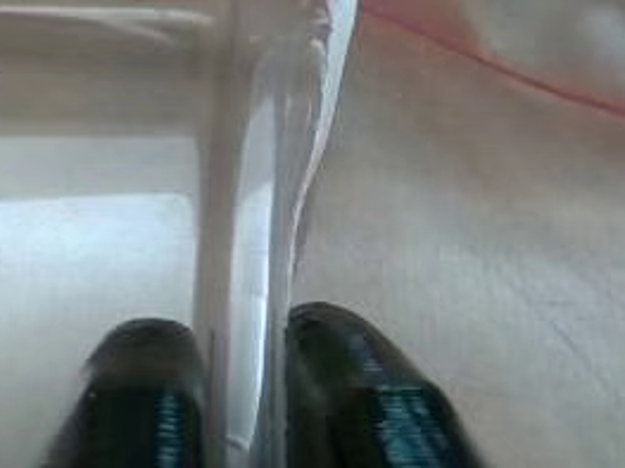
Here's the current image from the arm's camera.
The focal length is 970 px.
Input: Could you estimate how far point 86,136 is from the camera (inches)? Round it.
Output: 5
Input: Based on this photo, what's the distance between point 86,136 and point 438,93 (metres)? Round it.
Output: 0.05
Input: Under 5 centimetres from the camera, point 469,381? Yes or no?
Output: No
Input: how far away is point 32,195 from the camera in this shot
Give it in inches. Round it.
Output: 5
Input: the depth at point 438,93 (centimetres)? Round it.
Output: 13
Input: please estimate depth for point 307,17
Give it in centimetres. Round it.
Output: 14
